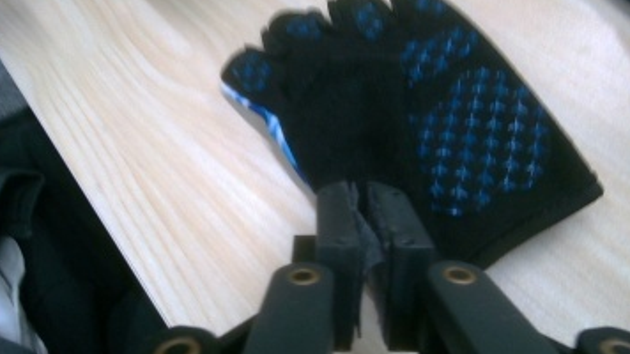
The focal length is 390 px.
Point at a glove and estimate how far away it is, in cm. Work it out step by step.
Location: (393, 103)
Edge pixels: (306, 13), (517, 242)
Size in pixels = √((517 - 306)² + (242 - 13)²) = 311 px
Actual size ≈ 11.2 cm
Depth = focal length · actual size / size in pixels = 390 · 11.2 / 311 = 14.0 cm
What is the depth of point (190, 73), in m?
0.158
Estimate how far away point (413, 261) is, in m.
0.072
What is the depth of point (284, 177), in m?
0.134
